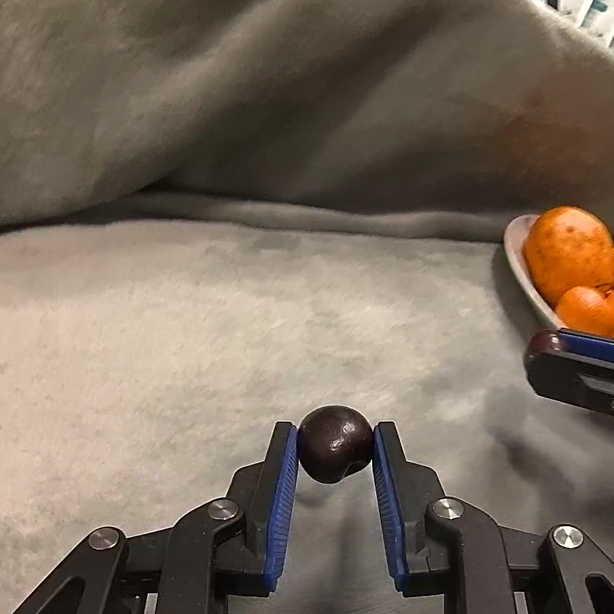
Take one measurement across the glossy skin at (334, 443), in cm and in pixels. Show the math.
True span ≈ 2.2 cm
Edges: (317, 408), (350, 475)
Span in the image = √((350 − 317)² + (475 − 408)²) = 75 px
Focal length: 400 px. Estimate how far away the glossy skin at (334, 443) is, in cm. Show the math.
Depth = focal length × true span / span in the image = 400 × 2.2 / 75 = 11.7 cm
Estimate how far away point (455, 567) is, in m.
0.063
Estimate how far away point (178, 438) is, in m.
0.136
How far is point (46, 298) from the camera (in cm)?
15.8
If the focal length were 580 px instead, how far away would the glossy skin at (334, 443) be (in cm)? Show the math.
Depth = focal length × true span / span in the image = 580 × 2.2 / 75 = 17.0 cm
